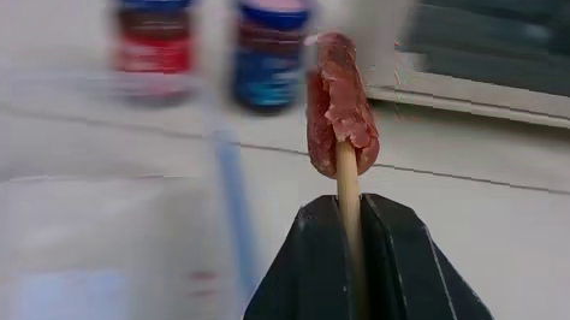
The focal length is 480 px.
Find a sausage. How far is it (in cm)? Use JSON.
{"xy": [340, 122], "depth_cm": 11.5}
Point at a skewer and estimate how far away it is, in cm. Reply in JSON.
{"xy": [350, 207], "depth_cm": 9.3}
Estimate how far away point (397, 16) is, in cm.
32.4
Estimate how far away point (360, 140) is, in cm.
11.2
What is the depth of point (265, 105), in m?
0.342
